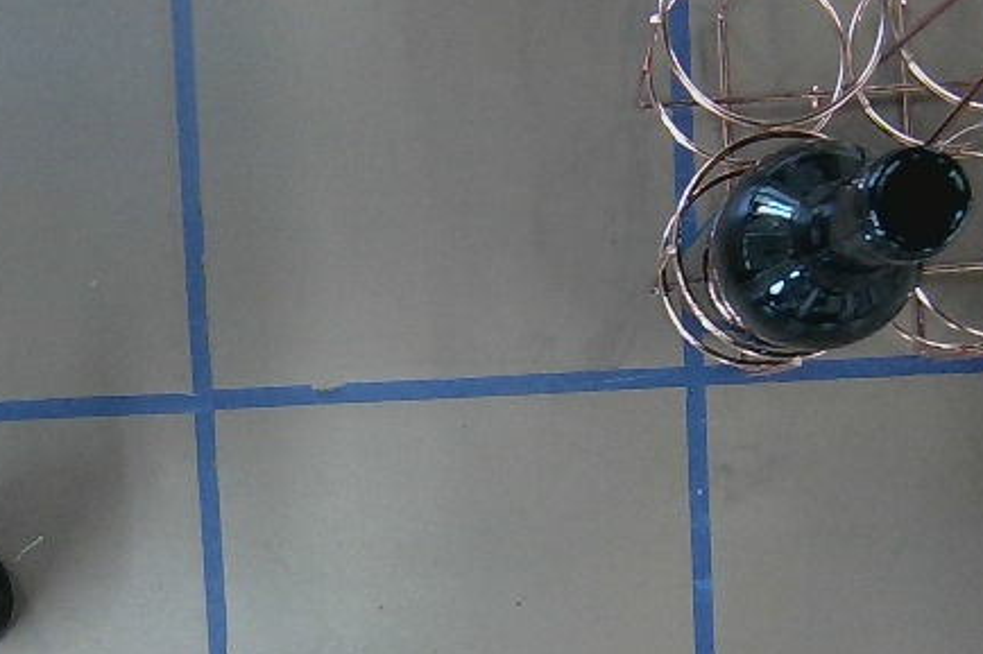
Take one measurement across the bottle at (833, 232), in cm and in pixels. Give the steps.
True size ≈ 6.5 cm
Endpoints: (752, 173), (911, 288)
Size in the image = √((911 - 752)² + (288 - 173)²) = 196 px
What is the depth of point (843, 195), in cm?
28.5
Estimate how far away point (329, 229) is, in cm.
51.5
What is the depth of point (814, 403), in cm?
51.6
